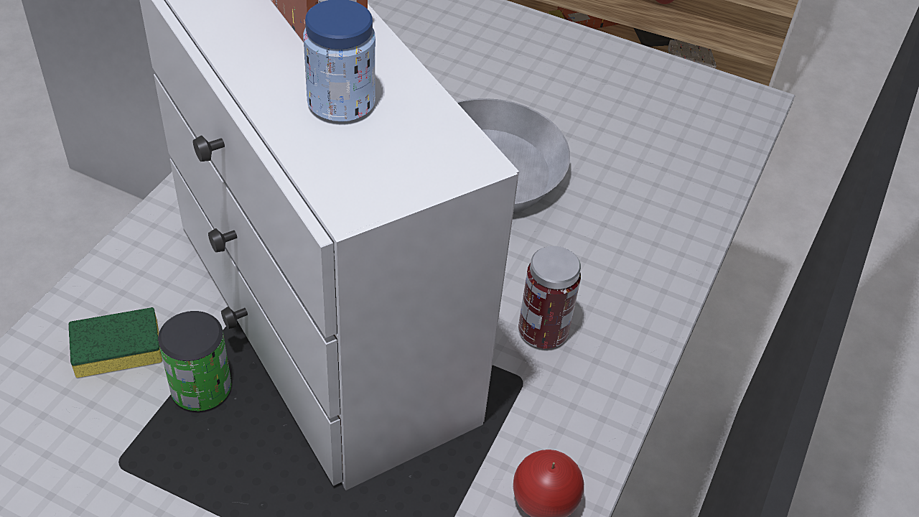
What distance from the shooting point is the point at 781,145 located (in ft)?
9.917

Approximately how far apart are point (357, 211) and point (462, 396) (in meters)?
0.355

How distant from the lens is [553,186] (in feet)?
5.022

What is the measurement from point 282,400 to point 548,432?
0.331 m

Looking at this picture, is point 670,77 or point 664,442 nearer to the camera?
point 670,77

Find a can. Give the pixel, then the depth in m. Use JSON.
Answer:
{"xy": [195, 360], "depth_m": 1.206}

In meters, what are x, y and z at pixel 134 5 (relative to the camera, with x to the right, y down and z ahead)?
(-0.689, -0.537, 2.232)

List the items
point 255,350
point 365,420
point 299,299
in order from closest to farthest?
point 299,299
point 365,420
point 255,350

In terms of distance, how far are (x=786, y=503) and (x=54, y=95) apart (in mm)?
2216

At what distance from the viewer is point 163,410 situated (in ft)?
4.203

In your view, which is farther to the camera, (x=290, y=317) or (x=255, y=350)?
(x=255, y=350)

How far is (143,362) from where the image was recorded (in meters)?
1.321

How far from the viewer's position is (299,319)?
107.8 centimetres

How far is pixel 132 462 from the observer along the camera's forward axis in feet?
4.037

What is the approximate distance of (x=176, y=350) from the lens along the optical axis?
3.962 feet

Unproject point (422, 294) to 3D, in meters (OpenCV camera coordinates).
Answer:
(-0.036, 0.035, 1.036)

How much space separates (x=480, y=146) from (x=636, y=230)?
58.9cm

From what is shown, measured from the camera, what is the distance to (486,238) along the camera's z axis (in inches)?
40.56
